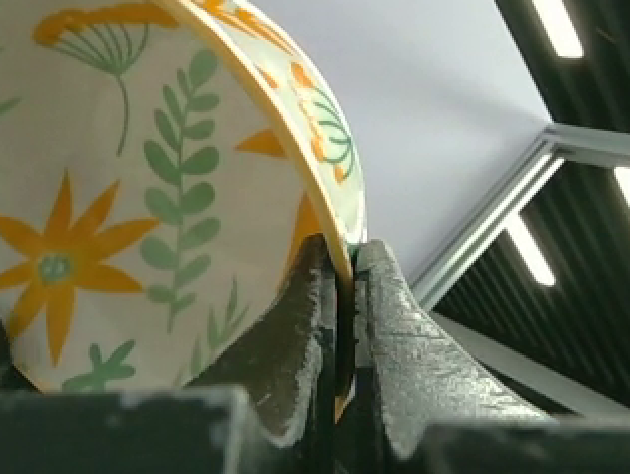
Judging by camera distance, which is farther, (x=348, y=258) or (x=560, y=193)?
(x=560, y=193)

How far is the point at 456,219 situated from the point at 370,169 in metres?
0.17

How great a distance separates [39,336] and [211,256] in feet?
0.15

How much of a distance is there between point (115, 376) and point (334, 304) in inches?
3.94

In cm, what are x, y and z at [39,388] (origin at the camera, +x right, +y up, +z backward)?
(-6.7, -3.7, -19.9)

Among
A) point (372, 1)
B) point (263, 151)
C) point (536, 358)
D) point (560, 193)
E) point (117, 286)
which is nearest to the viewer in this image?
point (263, 151)

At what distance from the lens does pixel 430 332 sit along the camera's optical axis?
0.10 meters

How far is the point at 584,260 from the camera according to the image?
13.743ft

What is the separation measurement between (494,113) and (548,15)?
267.5 cm

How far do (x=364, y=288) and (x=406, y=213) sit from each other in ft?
2.73

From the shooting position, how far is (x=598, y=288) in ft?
13.92

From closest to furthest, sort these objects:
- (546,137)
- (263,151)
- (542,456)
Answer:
1. (542,456)
2. (263,151)
3. (546,137)

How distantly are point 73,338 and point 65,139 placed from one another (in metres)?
0.05

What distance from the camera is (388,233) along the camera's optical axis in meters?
0.93

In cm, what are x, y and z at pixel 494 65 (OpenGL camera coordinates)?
(22.8, 21.8, -97.1)

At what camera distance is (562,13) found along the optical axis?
3.36 metres

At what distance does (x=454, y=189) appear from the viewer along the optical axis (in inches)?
38.79

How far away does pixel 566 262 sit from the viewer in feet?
13.81

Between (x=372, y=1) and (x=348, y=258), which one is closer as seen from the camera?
(x=348, y=258)

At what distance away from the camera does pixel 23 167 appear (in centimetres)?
18.7

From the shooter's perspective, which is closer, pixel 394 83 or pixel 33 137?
pixel 33 137

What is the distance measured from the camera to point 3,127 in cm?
17.9

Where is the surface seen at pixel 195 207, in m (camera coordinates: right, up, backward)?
(-0.028, 0.007, -0.187)
